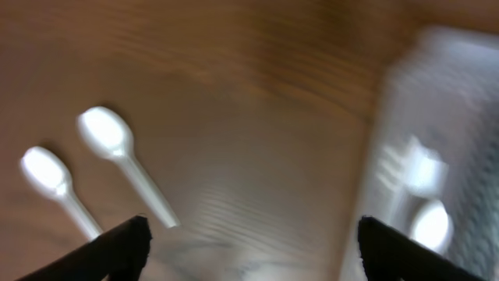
How far away is the spoon at (44, 168) from the hand's fingertips? Round it. Use a full sentence. Distance from the claw tips to the spoon at (44, 168) is estimated at 32 cm.
